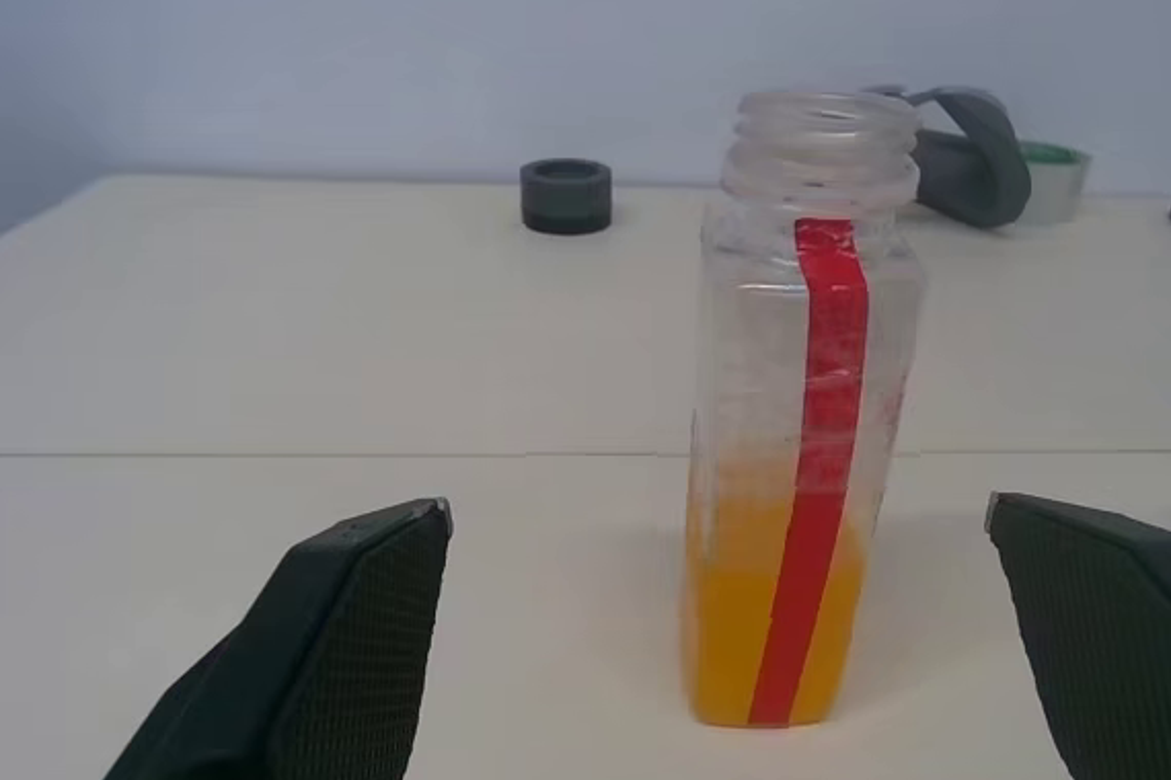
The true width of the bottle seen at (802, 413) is 4.1 centimeters.
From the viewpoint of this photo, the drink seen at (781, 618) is 18.8 centimeters away.
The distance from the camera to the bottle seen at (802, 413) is 16.0 centimeters.
